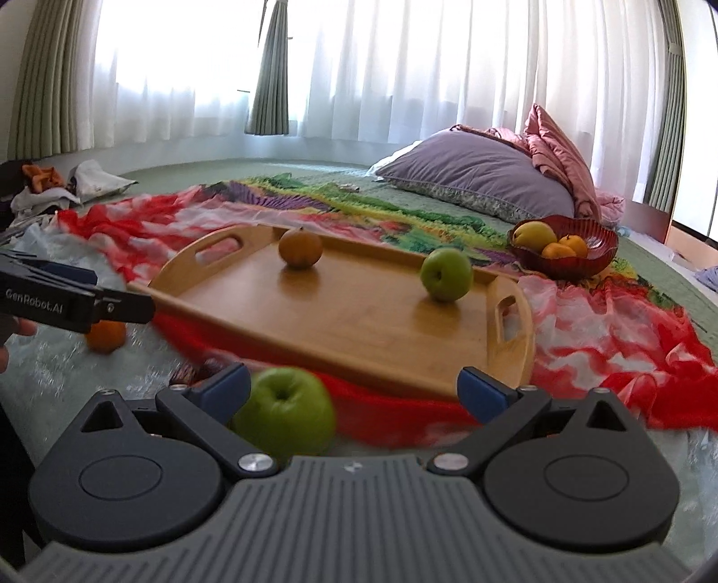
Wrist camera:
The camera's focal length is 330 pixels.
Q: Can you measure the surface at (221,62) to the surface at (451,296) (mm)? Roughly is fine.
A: roughly 1724 mm
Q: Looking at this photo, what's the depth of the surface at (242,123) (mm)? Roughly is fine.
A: Its depth is about 1662 mm.
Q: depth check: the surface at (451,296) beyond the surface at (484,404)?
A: yes
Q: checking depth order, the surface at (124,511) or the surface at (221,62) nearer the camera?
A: Closer: the surface at (124,511)
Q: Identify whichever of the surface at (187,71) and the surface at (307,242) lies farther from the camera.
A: Farther: the surface at (187,71)
